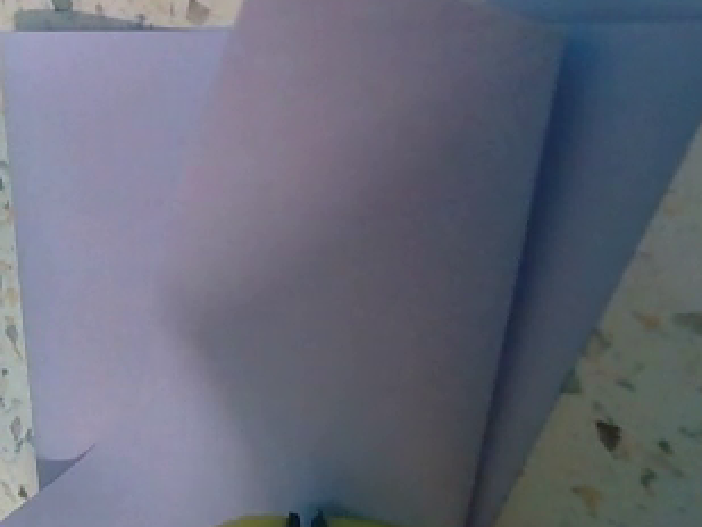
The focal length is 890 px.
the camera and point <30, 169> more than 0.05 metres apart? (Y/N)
Y
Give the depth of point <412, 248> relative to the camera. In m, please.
Approximately 0.081 metres
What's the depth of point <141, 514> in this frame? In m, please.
Approximately 0.114 metres
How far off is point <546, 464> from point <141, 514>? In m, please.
Approximately 0.058 metres
